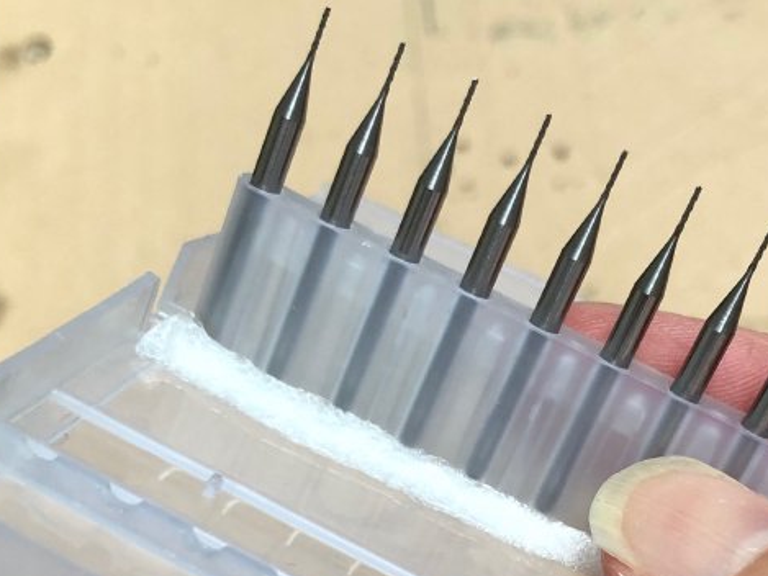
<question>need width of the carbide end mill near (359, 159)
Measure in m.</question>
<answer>0.003 meters</answer>
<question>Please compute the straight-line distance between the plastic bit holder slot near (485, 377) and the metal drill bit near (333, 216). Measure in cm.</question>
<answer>1.9 centimeters</answer>
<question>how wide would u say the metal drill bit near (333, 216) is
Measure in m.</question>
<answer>0.003 meters</answer>
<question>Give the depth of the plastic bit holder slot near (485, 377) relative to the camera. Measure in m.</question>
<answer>0.167 meters</answer>
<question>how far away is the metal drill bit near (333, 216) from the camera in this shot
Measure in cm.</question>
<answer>16.4 centimeters</answer>
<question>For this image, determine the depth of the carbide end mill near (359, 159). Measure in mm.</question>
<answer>163 millimeters</answer>
